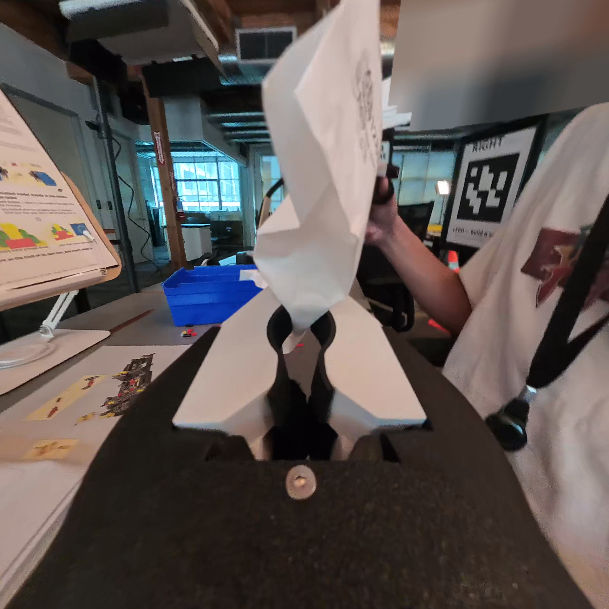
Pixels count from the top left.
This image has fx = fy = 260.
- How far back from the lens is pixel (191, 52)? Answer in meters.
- roughly 0.672 meters
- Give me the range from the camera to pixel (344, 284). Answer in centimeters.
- roughly 8.9 centimeters
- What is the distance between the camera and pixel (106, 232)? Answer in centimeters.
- roughly 431.8 centimeters
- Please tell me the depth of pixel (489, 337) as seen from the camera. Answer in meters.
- roughly 0.306 meters
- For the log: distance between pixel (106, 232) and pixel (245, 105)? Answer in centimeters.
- roughly 346.3 centimeters
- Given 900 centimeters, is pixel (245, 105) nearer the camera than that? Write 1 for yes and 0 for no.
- 1
